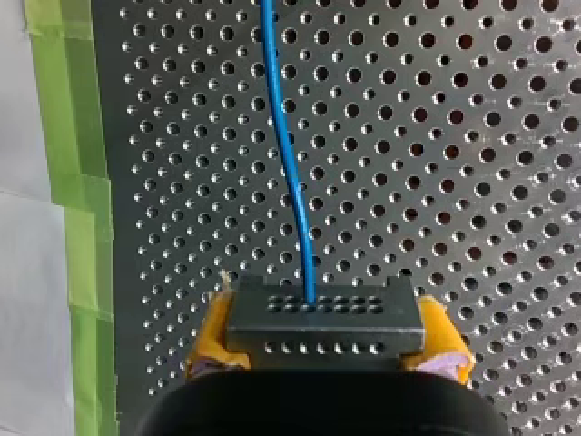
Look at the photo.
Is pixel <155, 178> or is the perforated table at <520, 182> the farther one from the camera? pixel <155, 178>
